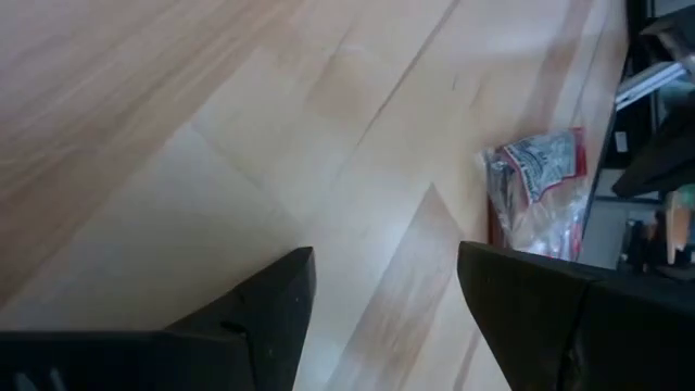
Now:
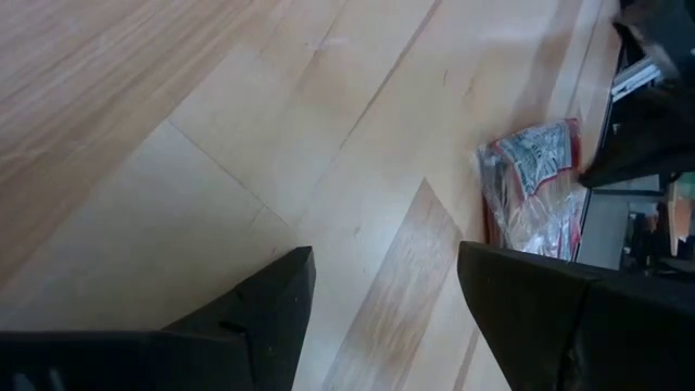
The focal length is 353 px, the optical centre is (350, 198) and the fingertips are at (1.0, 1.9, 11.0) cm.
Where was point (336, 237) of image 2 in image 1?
[344, 239]
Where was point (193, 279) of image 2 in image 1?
[202, 281]
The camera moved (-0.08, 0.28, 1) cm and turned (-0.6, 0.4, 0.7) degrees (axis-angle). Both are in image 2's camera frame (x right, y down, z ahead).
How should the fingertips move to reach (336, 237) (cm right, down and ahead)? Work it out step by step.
Match in image 1: (344, 239)
Lens distortion: small
Without the rotation = (344, 239) rotated by (0.6, -0.4, -0.7) degrees = (342, 235)
Disparity in x = 342 - 336 = 6 px, too small to triangulate
Depth: about 12.0 cm
Right of the camera = (x - centre x) * depth / focal length = (336 - 350) * 12.0 / 353 = -0.5 cm
Down from the camera = (y - centre y) * depth / focal length = (237 - 198) * 12.0 / 353 = 1.3 cm
Offset = (right, down, depth) - fingertips = (-0.5, 1.3, 12.0) - (1.0, 1.9, 11.0) = (-1.5, -0.6, 1.0) cm
Is that point where the fingertips would close? maybe
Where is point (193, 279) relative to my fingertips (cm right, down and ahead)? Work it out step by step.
Match in image 1: (202, 281)
Lens distortion: small
Without the rotation = (202, 281) rotated by (0.6, -0.4, -0.7) degrees = (200, 279)
Disparity in x = 200 - 193 = 7 px, too small to triangulate
Depth: about 9.1 cm
Right of the camera = (x - centre x) * depth / focal length = (193 - 350) * 9.1 / 353 = -4.0 cm
Down from the camera = (y - centre y) * depth / focal length = (279 - 198) * 9.1 / 353 = 2.1 cm
Offset = (right, down, depth) - fingertips = (-4.0, 2.1, 9.1) - (1.0, 1.9, 11.0) = (-5.0, 0.2, -1.9) cm
Is that point where the fingertips would close? no
